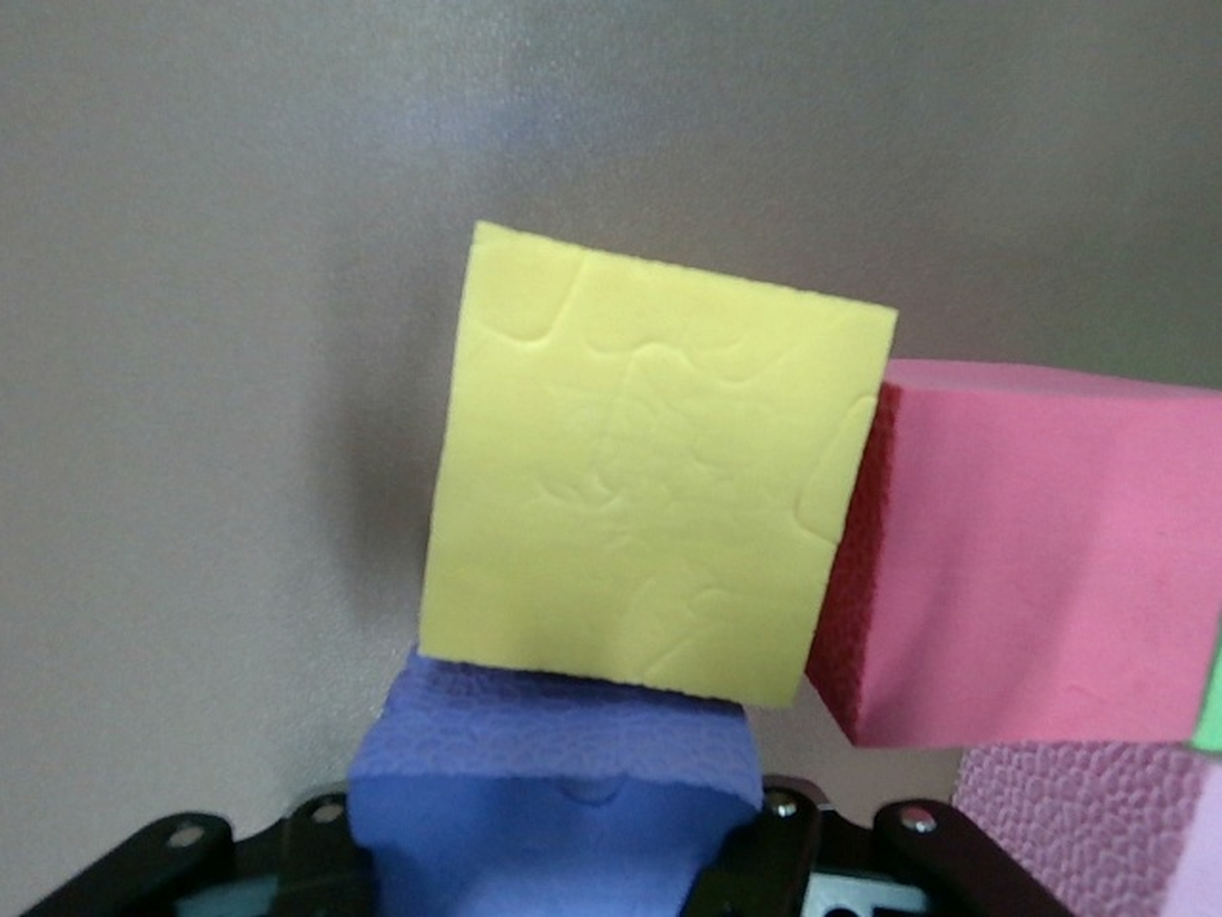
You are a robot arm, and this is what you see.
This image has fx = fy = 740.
> If you spun the picture half a turn, which of the yellow block at [659, 421] or the pink block at [1024, 591] would sit lower in the frame?
Options: the yellow block | the pink block
the yellow block
> After swapping the positions of the pink block at [1024, 591] and the yellow block at [659, 421] in an editor, which side of the pink block at [1024, 591] is the yellow block at [659, 421] on, left or right?
Options: left | right
right
> Tap the pink block at [1024, 591] on its left side, camera view. Does the pink block at [1024, 591] end up farther or closer, relative to the yellow block at [659, 421]?
Options: farther | closer
farther
